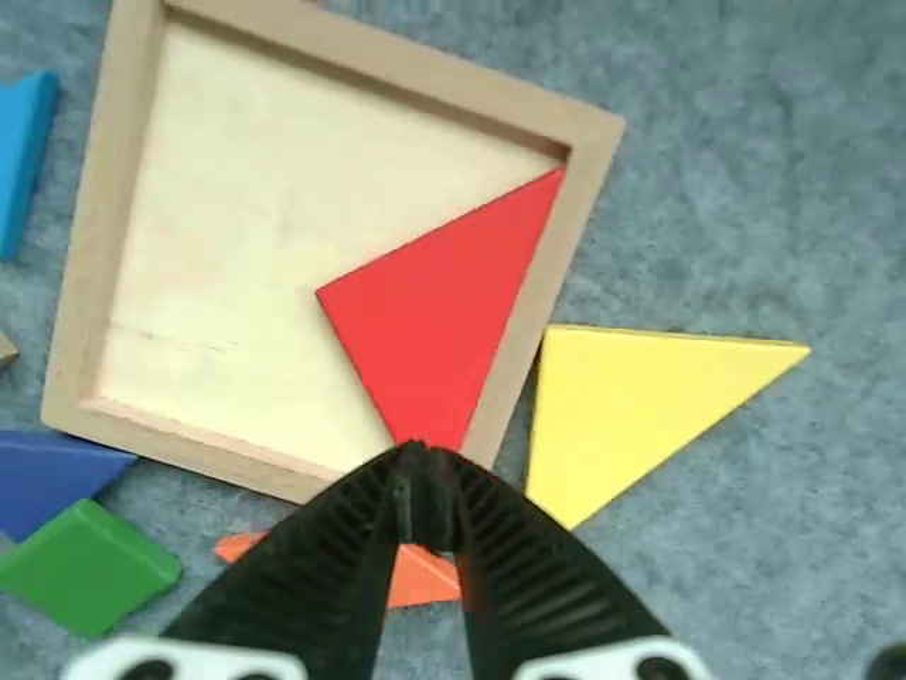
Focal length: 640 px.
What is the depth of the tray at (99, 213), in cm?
16.3
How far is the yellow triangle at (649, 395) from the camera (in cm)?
17.3
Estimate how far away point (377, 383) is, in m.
0.166
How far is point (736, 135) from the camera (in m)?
0.158
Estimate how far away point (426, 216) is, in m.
0.163
